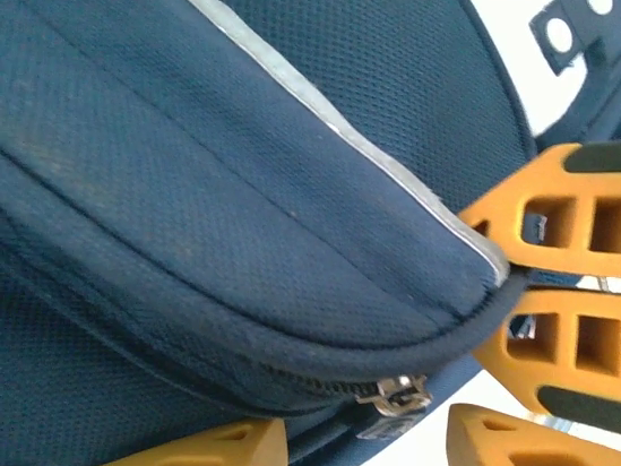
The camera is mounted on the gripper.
Operator: So if I just push forward from here, do I pass within 3 cm of the backpack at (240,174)?
Robot: No.
Operator: Estimate the camera's range to the backpack. A rough figure will do.
Robot: 7 cm.
